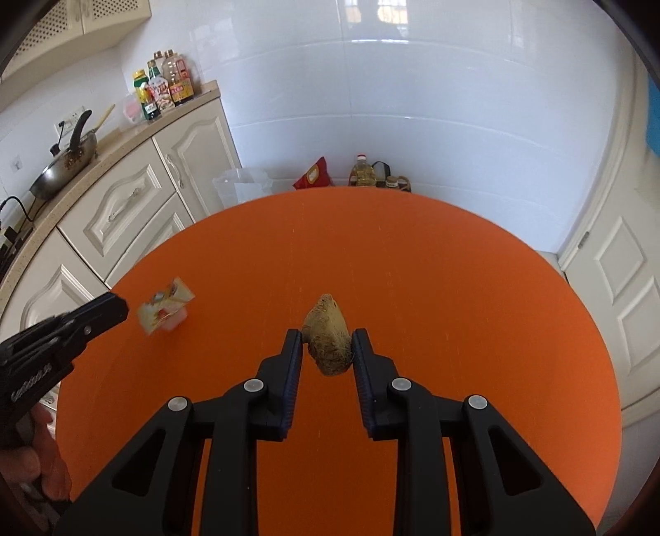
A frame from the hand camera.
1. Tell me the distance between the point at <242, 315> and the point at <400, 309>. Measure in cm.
12.0
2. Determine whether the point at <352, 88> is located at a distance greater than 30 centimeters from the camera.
yes
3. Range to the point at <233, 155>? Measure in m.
1.027
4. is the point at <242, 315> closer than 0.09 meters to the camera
no
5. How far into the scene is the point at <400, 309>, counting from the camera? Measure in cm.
17.6
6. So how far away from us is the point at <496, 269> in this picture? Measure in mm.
185
